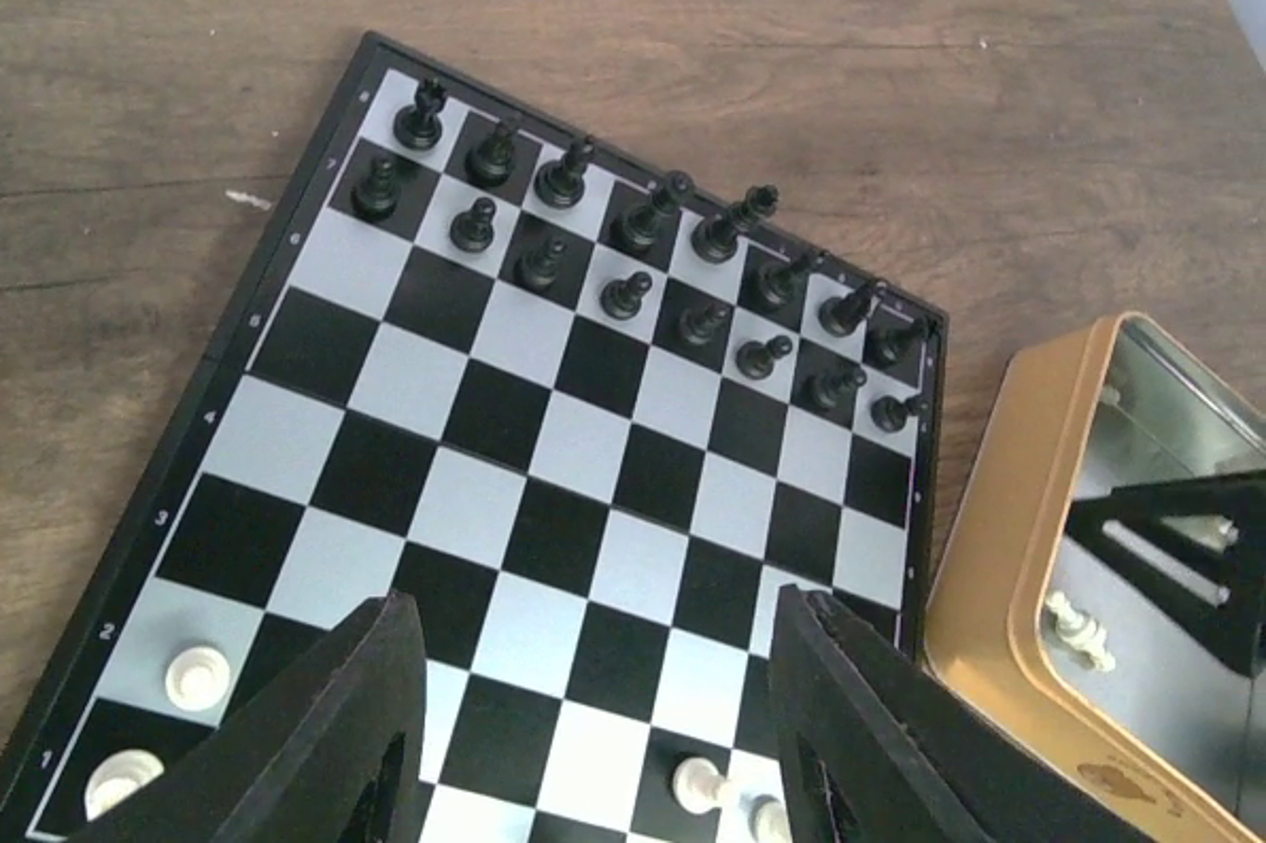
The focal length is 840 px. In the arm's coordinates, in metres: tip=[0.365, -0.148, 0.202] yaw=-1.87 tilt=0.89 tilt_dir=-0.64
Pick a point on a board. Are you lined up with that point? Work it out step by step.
Board: pixel (593, 502)
Spot straight below the gripper: (367, 665)
Gap right in the picture ≈ 0.070 m
Gap up in the picture ≈ 0.052 m
Picture right, in the arm's axes = (cos(yaw), sin(yaw)) = (cos(-1.87), sin(-1.87)) = (-0.295, -0.956)
Picture up, in the arm's axes = (-sin(yaw), cos(yaw)) = (0.956, -0.295)
Move = gap right × picture right + gap up × picture up = 0.070 × (-0.295, -0.956) + 0.052 × (0.956, -0.295) = (0.029, -0.082) m
Target = tip + move = (0.365, -0.148) + (0.029, -0.082) = (0.394, -0.230) m
Distance to move = √(0.029² + (-0.082)²) = 0.087 m
Lined up (within 0.02 m)? 0.087 ≥ 0.02, so no
